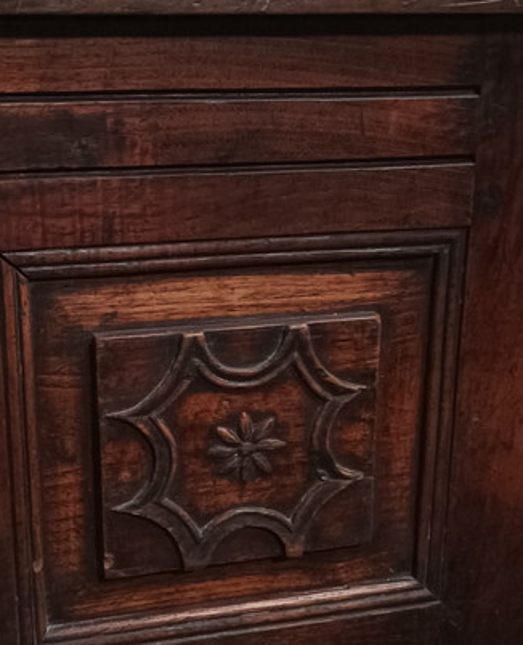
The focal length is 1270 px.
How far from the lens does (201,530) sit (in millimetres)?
909

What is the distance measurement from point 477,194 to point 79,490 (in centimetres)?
34

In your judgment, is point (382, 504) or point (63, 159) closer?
point (63, 159)

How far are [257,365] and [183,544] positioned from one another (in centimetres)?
14

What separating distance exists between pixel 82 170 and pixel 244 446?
226mm

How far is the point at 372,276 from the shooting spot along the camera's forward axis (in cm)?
88

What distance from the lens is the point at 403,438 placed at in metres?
0.93

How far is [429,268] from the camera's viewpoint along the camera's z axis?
2.93 ft

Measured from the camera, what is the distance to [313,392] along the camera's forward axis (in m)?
0.89

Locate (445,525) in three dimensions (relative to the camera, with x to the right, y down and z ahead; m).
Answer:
(0.14, 0.15, 0.95)

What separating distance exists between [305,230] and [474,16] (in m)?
0.18

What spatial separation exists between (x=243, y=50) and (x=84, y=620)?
42cm

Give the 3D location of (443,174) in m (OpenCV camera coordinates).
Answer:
(0.12, -0.10, 0.86)

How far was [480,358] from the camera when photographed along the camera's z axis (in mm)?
910

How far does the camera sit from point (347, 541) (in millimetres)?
941

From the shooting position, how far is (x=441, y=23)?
0.83m

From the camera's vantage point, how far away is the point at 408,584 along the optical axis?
97 centimetres

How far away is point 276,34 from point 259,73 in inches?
1.0

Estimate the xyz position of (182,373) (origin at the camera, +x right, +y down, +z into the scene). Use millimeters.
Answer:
(-54, 34, 863)
